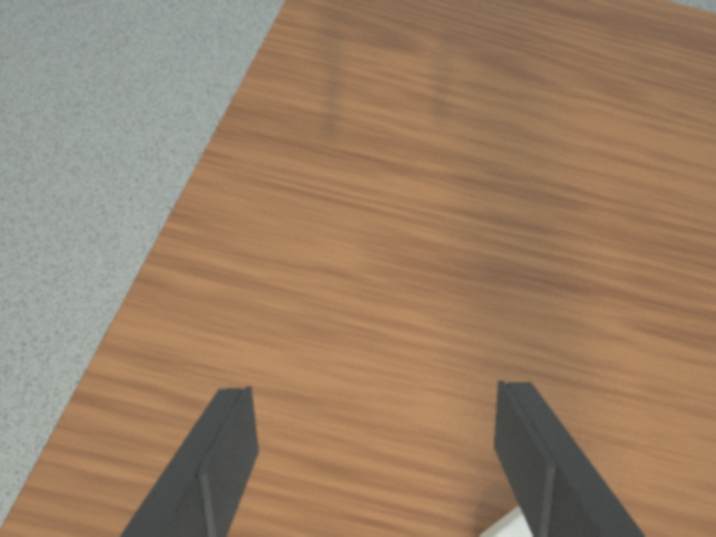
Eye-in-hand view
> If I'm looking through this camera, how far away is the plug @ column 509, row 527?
About 20.3 centimeters.
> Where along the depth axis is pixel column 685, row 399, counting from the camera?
About 25.3 centimeters.
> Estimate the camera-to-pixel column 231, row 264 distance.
About 26.9 centimeters.
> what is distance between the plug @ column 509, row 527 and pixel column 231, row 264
About 22.3 centimeters.
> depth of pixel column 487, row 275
About 28.1 centimeters.
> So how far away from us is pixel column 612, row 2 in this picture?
About 45.2 centimeters.
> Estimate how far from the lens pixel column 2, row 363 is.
About 104.9 centimeters.
